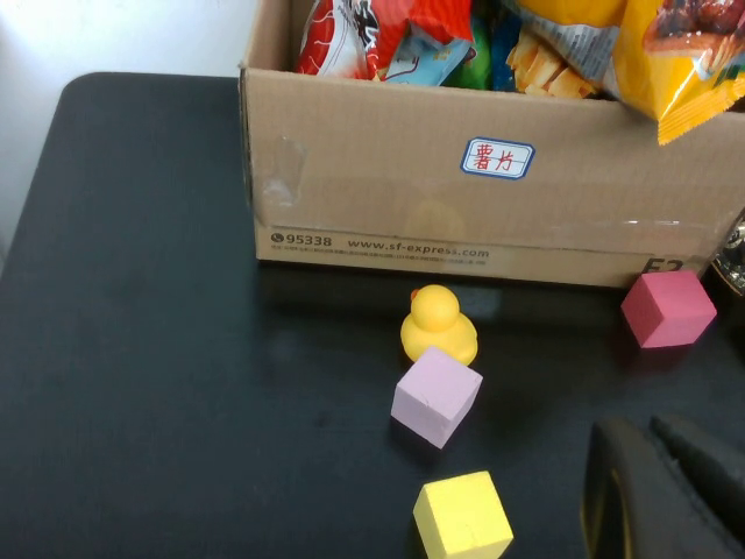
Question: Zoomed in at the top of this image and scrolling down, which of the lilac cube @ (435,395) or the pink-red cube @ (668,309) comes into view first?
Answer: the pink-red cube

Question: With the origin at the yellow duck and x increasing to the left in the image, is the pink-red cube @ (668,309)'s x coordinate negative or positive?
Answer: negative

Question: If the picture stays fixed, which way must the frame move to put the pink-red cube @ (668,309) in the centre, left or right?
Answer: right

